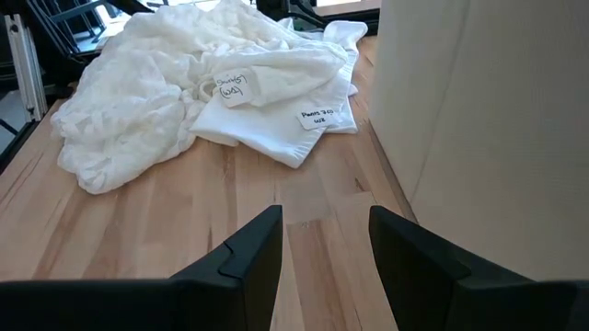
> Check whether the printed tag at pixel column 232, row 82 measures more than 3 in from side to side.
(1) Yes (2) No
2
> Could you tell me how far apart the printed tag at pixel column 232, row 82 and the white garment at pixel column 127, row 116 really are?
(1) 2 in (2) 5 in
2
